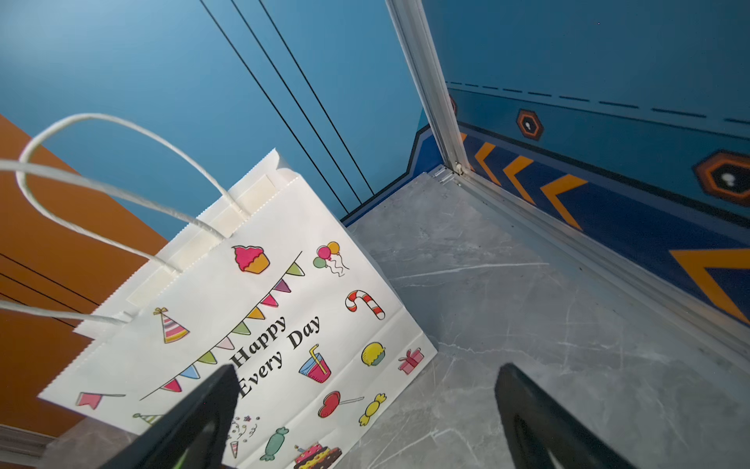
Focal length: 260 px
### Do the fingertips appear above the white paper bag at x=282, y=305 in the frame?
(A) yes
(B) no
B

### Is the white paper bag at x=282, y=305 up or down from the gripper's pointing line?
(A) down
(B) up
A

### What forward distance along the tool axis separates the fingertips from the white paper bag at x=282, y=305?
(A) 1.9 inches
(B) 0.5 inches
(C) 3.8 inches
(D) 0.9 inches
C

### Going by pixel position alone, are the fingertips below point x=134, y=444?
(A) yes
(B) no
B

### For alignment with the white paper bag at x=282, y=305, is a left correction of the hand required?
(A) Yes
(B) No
A

